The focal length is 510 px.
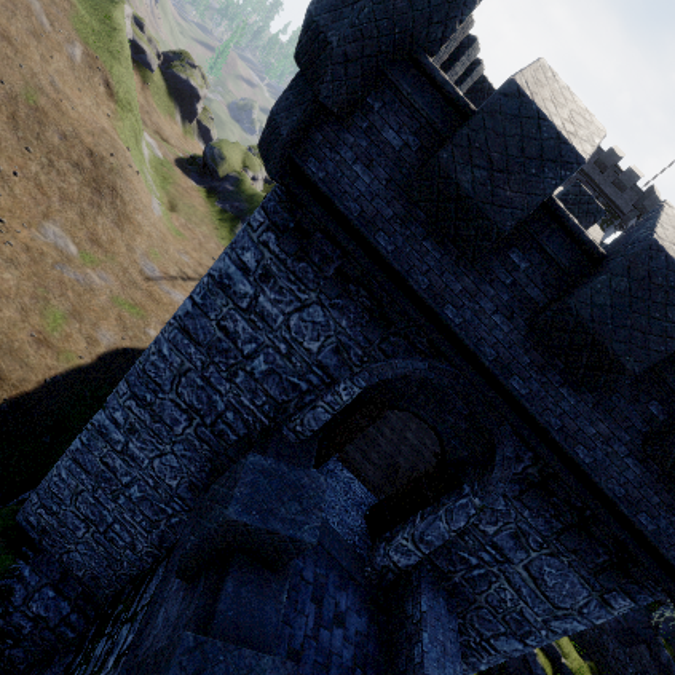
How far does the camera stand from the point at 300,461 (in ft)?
31.0

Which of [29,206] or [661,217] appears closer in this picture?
[661,217]

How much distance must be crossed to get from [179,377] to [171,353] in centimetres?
52

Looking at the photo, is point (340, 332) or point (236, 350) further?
point (236, 350)

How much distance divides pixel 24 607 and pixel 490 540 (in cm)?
1215

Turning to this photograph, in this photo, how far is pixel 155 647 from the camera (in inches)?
278

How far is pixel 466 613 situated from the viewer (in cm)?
996

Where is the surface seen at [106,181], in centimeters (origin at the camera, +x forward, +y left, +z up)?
(2920, 1299, 866)

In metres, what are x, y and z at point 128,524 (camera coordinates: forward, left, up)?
(12.07, 5.11, -4.58)

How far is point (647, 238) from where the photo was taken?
6409mm

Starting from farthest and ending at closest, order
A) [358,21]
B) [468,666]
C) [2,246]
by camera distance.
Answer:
1. [2,246]
2. [468,666]
3. [358,21]

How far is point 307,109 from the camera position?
7.40m

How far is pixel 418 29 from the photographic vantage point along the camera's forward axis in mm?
6850

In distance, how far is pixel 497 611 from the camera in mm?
9733

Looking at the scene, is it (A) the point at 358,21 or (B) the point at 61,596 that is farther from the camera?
(B) the point at 61,596

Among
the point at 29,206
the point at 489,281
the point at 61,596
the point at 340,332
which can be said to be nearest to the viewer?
the point at 489,281

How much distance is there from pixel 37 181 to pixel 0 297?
8.34m

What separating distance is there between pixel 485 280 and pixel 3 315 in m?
19.7

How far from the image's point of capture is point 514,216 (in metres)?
6.68

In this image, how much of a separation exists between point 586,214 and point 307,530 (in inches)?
540

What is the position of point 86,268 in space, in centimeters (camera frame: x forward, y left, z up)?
(2524, 1233, 329)

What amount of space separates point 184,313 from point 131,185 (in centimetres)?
2434

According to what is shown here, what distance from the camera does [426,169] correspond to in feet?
22.7
